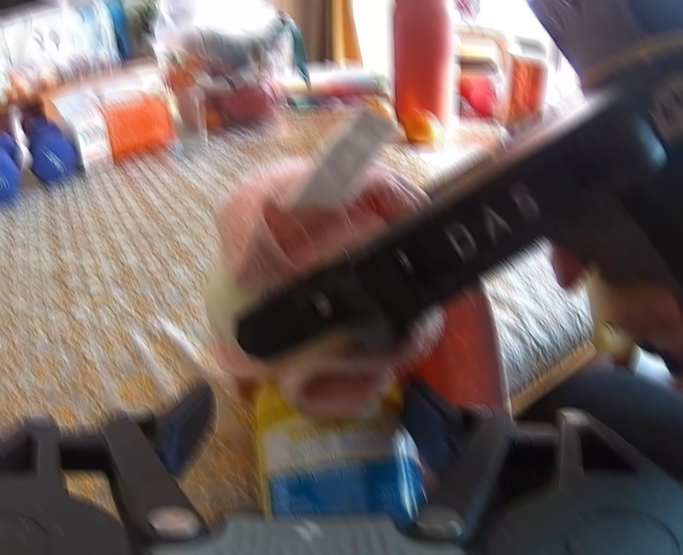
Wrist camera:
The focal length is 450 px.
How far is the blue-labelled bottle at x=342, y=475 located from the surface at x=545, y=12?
approximately 18.3 centimetres
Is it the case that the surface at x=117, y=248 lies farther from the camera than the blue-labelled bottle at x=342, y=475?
yes
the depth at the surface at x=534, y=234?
approximately 8.4 centimetres
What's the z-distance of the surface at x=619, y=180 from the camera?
approximately 8.1 centimetres
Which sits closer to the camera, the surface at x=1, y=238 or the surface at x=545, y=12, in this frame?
the surface at x=545, y=12
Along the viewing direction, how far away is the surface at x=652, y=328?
approximately 12.9 centimetres
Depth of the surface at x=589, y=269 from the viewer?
approximately 14.6 centimetres
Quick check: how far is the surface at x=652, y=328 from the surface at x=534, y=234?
approximately 8.7 centimetres
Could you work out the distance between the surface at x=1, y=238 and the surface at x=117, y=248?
approximately 15.5 centimetres
